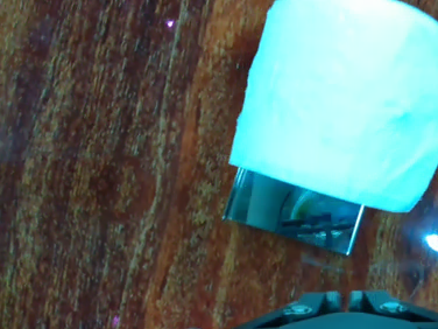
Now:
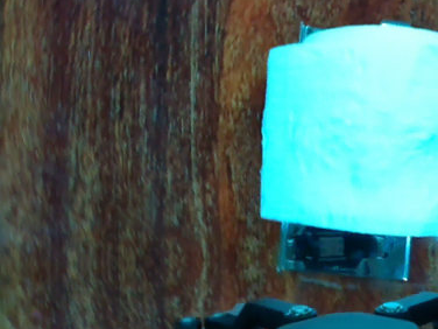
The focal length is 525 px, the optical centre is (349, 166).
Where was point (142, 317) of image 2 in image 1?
[84, 236]
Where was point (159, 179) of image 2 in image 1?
[128, 107]
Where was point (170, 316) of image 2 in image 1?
[111, 242]
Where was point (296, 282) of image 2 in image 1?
[241, 235]
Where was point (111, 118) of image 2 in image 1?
[94, 39]
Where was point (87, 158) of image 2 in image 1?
[64, 73]
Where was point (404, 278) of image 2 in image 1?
[347, 252]
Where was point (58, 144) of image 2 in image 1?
[39, 54]
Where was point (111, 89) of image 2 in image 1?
[100, 11]
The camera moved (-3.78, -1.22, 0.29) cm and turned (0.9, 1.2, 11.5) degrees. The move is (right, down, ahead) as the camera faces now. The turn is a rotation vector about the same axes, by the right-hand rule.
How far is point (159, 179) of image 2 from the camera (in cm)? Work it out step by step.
In image 1: (128, 107)
Lens distortion: small
Corrected for the turn = (128, 107) rotated by (-0.9, -1.2, -11.5) degrees = (109, 161)
Parallax in x = 109 - 159 = -50 px
Pixels from centre = 109 - 349 = -240 px
Depth = (focal length · move right - pixels from centre · move ahead) / parallax = (525 · (-3.78) - (-240) · 0.29) / (-50) = (-1984.5 - (-69.6)) / (-50) = -1914.9 / (-50) = 38.3 cm
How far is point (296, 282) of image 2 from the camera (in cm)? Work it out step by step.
In image 1: (241, 235)
Lens distortion: small
Corrected for the turn = (241, 235) rotated by (-0.9, -1.2, -11.5) degrees = (246, 265)
Parallax in x = 246 - 296 = -50 px
Pixels from centre = 246 - 349 = -103 px
Depth = (focal length · move right - pixels from centre · move ahead) / parallax = (525 · (-3.78) - (-103) · 0.29) / (-50) = (-1984.5 - (-29.87)) / (-50) = -1954.63 / (-50) = 39.1 cm
